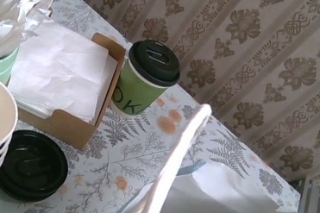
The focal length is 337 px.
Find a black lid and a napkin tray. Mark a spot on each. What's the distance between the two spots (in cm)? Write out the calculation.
Black lid: pixel (30, 165), depth: about 41.9 cm
Napkin tray: pixel (68, 80), depth: about 50.7 cm
Gap across the image: about 12.5 cm
Depth gap = 50.7 - 41.9 = 8.8 cm
Total distance = sqrt(gap across the image^2 + depth gap^2) = sqrt(12.5^2 + 8.8^2) = 15.3 cm
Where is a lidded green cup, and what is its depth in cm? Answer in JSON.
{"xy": [148, 76], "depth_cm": 49.5}
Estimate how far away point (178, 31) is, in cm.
74.0
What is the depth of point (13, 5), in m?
0.266
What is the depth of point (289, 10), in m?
0.609
